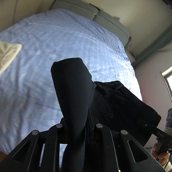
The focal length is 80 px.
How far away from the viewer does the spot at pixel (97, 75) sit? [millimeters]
It's roughly 548 millimeters from the lens.

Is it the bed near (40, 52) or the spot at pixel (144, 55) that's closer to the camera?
Going with the bed near (40, 52).

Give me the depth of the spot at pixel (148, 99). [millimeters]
1343 millimeters.

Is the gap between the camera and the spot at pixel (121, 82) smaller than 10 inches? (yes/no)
No.

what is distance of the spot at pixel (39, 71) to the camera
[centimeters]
Approximately 35.4 centimeters.

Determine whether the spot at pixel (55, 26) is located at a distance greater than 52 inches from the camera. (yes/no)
No.

